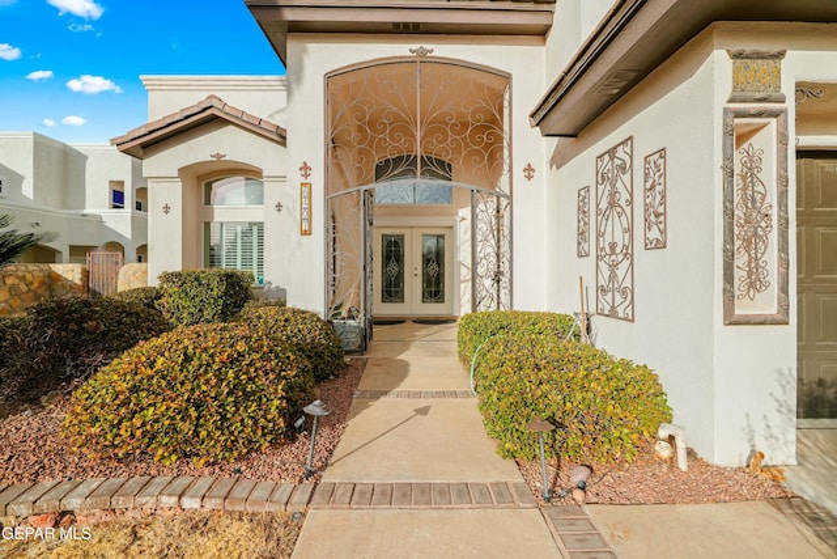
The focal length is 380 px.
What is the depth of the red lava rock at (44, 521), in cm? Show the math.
Edges: (28, 521), (57, 519)
Physical size ≈ 18.7 cm
Size in the image = √((57 − 28)² + (521 − 519)²) = 29 px
Depth = focal length × physical size / size in the image = 380 × 18.7 / 29 = 245.0 cm
